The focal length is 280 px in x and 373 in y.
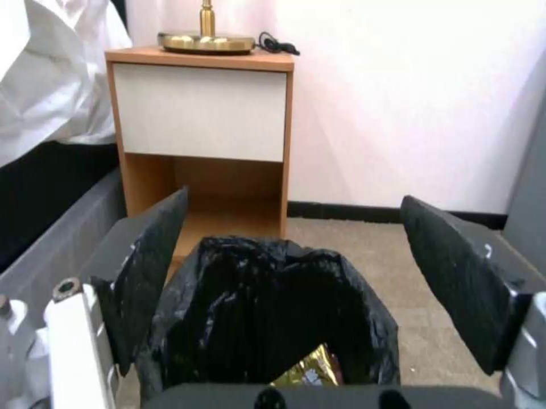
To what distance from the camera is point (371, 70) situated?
877 mm

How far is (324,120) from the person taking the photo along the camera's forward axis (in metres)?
0.933

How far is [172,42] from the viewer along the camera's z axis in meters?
0.596

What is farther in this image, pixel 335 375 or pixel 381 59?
pixel 381 59

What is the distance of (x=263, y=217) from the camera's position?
0.875 meters

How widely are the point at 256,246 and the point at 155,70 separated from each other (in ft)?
1.228

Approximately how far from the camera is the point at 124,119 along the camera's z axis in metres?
0.608

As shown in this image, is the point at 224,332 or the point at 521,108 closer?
the point at 224,332

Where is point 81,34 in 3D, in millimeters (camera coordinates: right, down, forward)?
(-422, -283, 611)

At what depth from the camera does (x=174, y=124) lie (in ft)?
1.997

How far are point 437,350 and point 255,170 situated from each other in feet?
2.127

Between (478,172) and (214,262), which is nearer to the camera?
(214,262)

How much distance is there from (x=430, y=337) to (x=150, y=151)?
73.7 centimetres

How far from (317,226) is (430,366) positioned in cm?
48.7

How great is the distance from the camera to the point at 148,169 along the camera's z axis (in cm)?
75.9

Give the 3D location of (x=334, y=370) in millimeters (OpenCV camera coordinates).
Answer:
(87, 175, 385)

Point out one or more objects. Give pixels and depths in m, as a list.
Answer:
- shiny gold snack wrapper (310, 369): 0.400 m

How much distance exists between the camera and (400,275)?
2.705 feet
